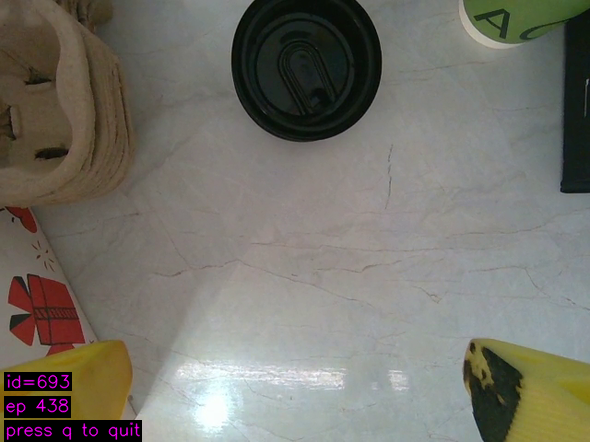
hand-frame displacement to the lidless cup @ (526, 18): Right: 13.0 centimeters, up: 8.6 centimeters and forward: 16.4 centimeters
